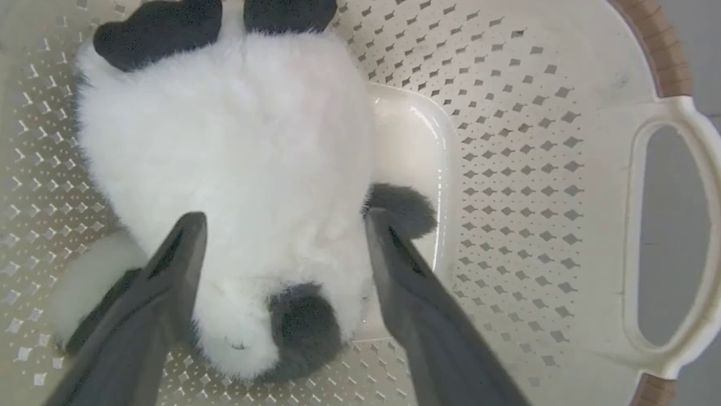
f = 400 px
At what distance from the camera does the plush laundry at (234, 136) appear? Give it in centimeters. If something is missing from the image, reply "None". 15.9 cm
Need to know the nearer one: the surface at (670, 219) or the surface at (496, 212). the surface at (496, 212)
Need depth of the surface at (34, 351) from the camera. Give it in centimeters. 14.6 cm
